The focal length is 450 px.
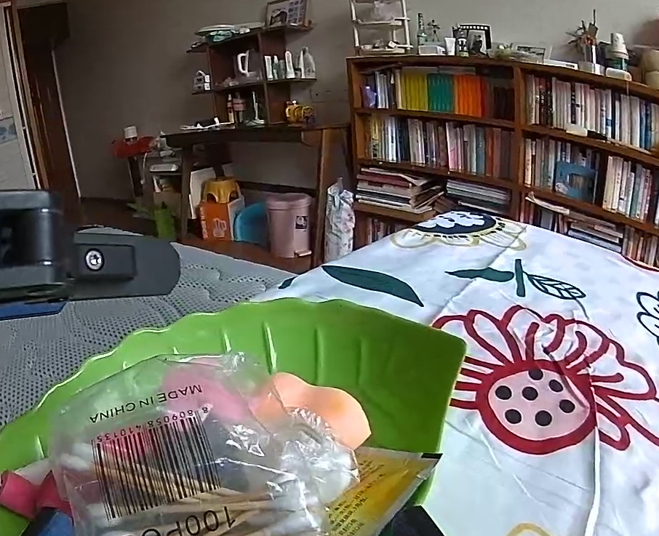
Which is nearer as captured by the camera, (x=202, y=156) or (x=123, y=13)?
(x=202, y=156)

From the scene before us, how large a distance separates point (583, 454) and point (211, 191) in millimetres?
2833

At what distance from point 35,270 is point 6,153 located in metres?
3.307

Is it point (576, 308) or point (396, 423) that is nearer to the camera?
point (396, 423)

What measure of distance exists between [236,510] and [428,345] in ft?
0.455

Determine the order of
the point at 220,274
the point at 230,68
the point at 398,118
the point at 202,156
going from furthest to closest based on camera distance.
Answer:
1. the point at 202,156
2. the point at 230,68
3. the point at 398,118
4. the point at 220,274

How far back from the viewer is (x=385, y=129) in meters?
2.094

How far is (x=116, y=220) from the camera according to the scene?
3430 millimetres

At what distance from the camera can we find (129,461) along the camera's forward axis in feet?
0.384

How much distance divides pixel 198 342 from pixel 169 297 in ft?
3.092

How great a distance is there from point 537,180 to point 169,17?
270.2 cm

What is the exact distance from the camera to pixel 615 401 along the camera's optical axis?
236mm

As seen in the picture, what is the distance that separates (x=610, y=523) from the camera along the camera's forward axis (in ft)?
0.520

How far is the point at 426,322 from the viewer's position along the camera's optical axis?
0.316 meters

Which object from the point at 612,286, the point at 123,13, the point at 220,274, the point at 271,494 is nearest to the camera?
the point at 271,494

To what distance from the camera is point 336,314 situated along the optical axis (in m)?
0.258

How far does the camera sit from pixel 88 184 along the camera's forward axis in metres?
4.262

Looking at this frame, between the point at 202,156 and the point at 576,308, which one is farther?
the point at 202,156

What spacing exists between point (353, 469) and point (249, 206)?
269.7 cm

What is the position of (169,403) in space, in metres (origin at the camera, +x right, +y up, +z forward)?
(-0.051, -0.043, 0.132)

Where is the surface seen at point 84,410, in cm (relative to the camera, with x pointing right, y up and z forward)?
(-8.2, -4.6, 12.9)

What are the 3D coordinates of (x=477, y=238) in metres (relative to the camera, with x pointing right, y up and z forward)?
(0.167, 0.040, 0.492)

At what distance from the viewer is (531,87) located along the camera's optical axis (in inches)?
62.93
